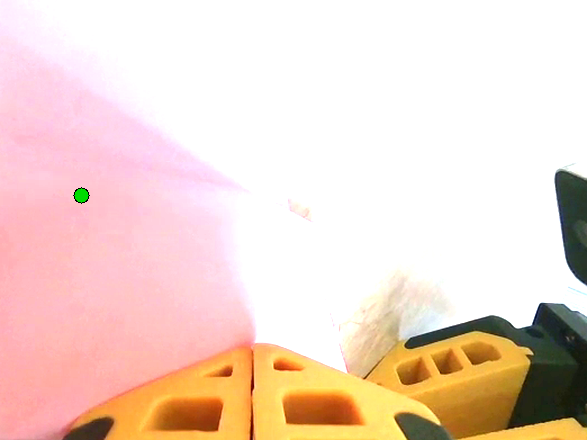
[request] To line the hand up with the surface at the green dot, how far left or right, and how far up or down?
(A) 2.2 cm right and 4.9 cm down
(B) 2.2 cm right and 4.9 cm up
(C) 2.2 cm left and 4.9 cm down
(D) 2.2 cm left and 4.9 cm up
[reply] (D)
